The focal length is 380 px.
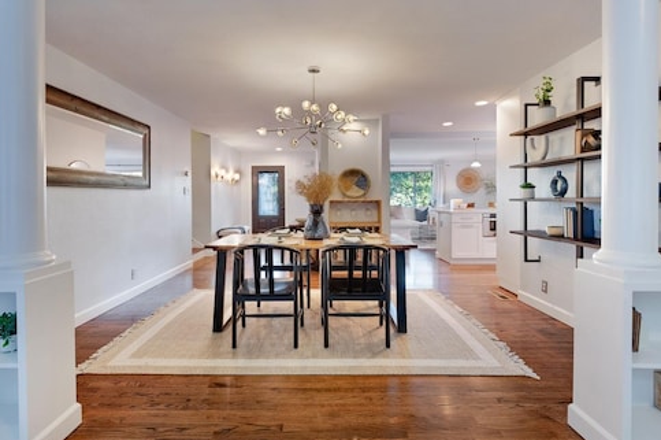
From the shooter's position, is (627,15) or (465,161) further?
(465,161)

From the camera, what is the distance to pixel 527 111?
13.3ft

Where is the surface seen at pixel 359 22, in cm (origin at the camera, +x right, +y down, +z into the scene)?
(20, -136, 260)

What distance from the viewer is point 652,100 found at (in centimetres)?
165

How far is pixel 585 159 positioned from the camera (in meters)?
3.07

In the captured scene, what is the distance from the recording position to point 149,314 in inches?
144

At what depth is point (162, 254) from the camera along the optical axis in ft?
17.0

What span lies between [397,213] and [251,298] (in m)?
10.00

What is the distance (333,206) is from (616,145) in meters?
4.44

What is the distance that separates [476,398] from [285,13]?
8.56 feet

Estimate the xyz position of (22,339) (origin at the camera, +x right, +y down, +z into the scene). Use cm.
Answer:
(-130, 50, 160)

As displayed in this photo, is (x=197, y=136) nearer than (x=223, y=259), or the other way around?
(x=223, y=259)

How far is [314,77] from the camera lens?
380 centimetres

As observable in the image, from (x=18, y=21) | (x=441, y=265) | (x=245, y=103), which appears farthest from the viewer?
(x=441, y=265)

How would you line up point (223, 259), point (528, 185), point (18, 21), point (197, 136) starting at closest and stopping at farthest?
1. point (18, 21)
2. point (223, 259)
3. point (528, 185)
4. point (197, 136)

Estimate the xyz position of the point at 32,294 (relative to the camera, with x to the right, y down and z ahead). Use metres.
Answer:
(-1.28, 0.31, 1.61)

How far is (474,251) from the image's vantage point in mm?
6638

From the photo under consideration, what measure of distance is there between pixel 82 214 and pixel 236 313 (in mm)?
1830

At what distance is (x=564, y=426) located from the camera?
6.49 feet

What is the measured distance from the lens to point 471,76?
3.80 m

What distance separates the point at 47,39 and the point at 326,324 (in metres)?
3.00

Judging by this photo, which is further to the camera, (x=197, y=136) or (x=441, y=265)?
(x=197, y=136)

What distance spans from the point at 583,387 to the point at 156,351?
263 centimetres
